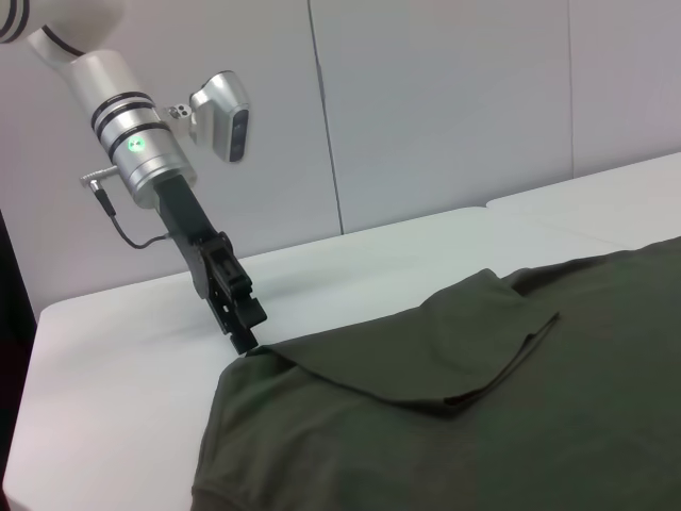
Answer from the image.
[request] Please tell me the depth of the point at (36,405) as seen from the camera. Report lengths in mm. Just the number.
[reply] 540
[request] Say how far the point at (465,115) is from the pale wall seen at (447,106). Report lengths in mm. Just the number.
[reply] 32
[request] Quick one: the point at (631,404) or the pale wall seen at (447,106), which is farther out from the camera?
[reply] pale wall seen at (447,106)
